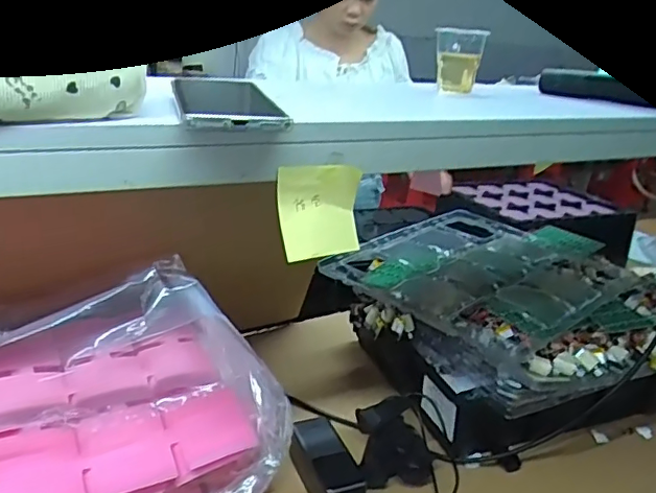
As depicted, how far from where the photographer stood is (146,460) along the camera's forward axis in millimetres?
575

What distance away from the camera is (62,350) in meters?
0.689

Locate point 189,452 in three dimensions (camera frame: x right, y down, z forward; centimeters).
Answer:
(-13.6, 20.3, 58.3)

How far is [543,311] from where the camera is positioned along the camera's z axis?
0.775m

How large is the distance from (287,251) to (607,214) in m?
1.125

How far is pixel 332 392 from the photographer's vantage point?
0.940 meters

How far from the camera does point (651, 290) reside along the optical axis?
87.9 centimetres

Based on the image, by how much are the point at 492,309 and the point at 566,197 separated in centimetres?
79.8

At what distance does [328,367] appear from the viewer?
3.200 ft

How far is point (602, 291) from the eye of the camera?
845 millimetres

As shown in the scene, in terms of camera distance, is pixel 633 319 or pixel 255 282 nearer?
pixel 633 319

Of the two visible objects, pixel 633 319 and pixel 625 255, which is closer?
pixel 633 319

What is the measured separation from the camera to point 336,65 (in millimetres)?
1406

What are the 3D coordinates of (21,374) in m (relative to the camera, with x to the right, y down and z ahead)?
(-0.334, 0.139, 0.645)

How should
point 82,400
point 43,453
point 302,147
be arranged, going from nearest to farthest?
point 302,147
point 43,453
point 82,400

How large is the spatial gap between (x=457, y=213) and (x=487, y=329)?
36.6 centimetres

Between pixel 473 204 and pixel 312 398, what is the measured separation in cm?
65.7

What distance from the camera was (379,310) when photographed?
2.888ft

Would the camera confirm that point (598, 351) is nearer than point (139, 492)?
No

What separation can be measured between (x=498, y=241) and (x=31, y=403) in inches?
28.71

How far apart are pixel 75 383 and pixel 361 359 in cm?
46.4

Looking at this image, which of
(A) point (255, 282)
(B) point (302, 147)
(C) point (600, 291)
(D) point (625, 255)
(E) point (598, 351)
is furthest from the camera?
(D) point (625, 255)

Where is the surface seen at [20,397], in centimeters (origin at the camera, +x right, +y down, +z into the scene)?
(-31.8, 15.6, 61.2)
